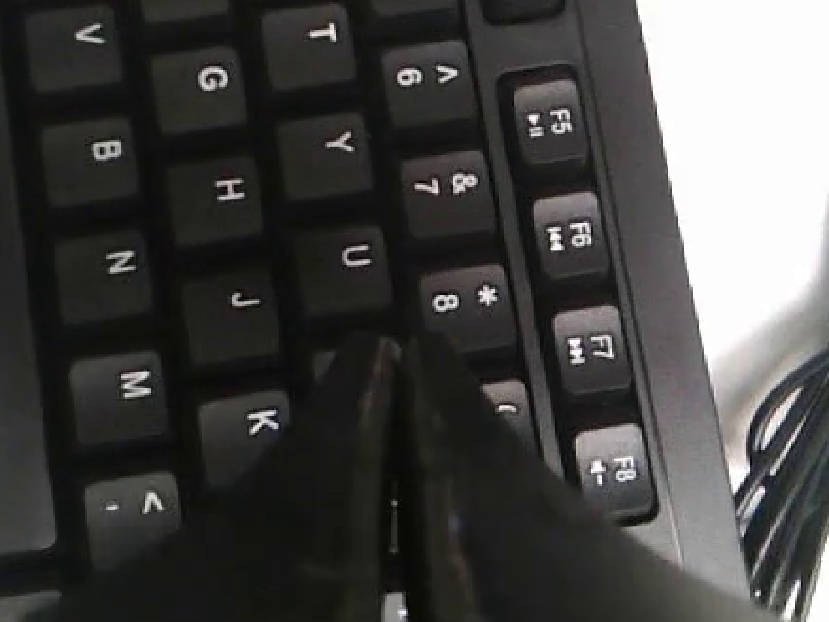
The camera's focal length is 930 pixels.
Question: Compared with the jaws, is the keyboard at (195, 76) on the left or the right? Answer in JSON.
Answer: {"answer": "left"}

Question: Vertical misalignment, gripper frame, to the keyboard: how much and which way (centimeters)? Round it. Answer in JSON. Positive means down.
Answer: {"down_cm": -4}

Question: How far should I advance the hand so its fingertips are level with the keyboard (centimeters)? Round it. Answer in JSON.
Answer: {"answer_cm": 5}

